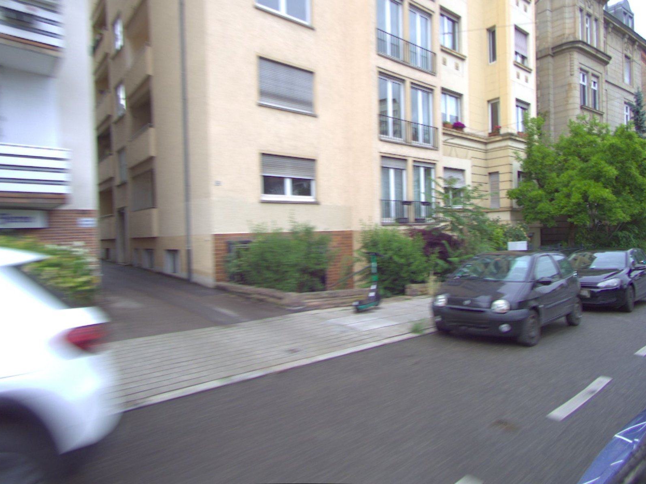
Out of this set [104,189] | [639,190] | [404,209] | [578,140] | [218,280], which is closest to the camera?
[218,280]

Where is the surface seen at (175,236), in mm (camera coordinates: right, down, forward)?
(-4869, -178, 13027)

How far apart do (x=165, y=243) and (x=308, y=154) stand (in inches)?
227

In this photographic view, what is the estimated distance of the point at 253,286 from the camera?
9.67 m

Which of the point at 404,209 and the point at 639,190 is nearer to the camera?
the point at 404,209

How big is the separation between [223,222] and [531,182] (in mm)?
14617

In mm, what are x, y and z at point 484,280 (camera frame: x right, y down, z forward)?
(2677, 608, 6808)

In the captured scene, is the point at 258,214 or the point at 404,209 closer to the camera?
the point at 258,214

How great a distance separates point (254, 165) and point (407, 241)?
5013 millimetres

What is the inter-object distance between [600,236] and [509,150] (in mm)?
8468

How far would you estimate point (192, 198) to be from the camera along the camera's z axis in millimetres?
11915

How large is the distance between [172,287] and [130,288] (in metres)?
1.14

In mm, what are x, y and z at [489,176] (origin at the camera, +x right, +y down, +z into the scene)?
(8347, -3195, 20576)

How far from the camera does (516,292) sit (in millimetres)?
6225

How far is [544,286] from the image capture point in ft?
21.7

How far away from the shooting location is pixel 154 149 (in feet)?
46.4

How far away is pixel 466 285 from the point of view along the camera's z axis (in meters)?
6.84

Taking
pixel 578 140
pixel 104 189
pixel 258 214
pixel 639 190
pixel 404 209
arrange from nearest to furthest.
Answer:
pixel 258 214 < pixel 404 209 < pixel 639 190 < pixel 578 140 < pixel 104 189

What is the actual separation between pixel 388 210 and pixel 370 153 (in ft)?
6.85

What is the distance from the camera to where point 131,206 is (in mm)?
16458

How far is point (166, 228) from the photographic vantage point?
13.6m

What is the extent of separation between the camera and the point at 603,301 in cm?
941

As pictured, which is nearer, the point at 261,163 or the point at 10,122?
the point at 10,122
